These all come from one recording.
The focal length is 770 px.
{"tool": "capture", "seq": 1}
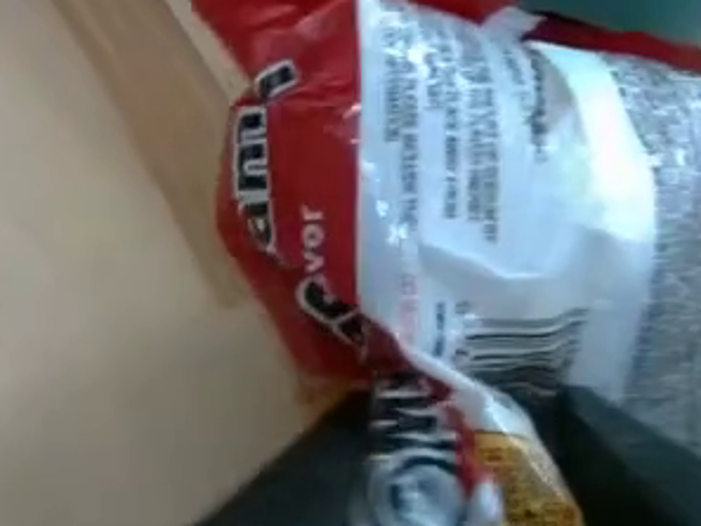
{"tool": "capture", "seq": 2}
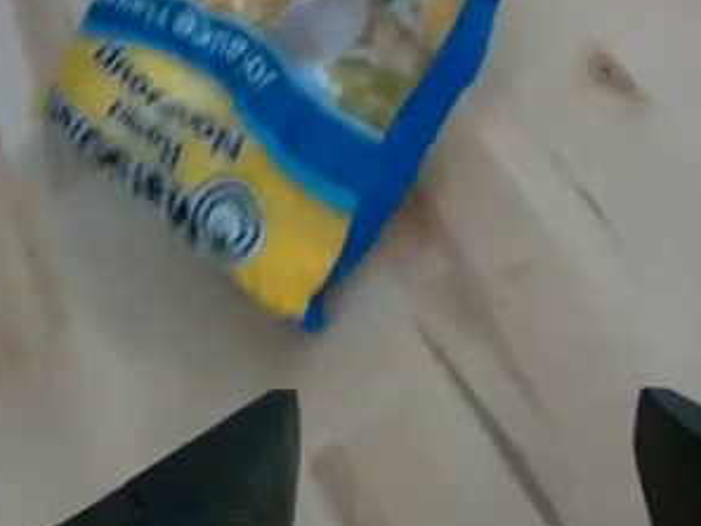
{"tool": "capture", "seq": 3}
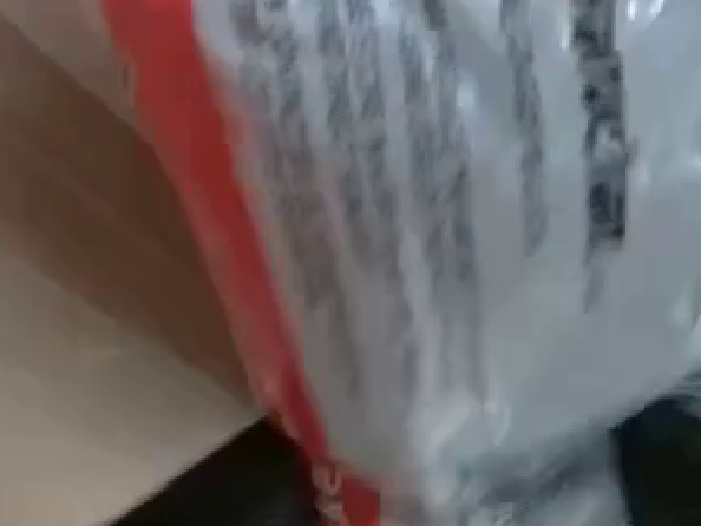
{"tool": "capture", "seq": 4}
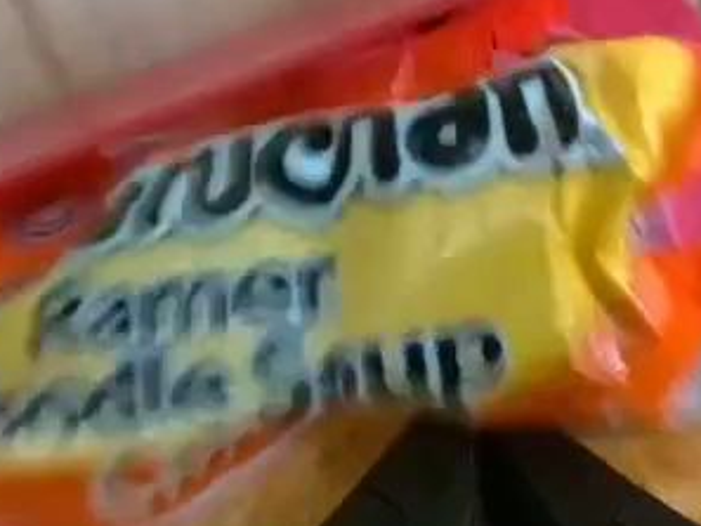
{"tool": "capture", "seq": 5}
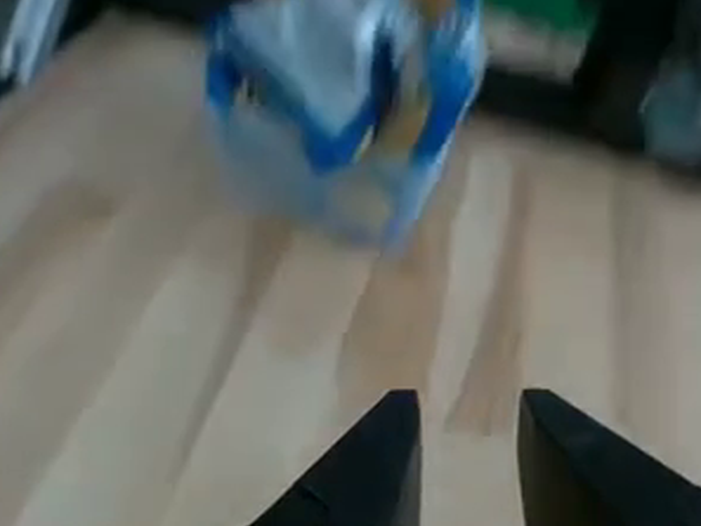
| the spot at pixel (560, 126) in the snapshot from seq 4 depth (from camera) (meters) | 0.090 |
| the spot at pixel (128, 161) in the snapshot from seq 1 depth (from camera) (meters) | 0.138 |
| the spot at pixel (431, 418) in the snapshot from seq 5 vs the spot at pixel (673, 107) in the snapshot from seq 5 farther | spot at pixel (673, 107) in the snapshot from seq 5 |
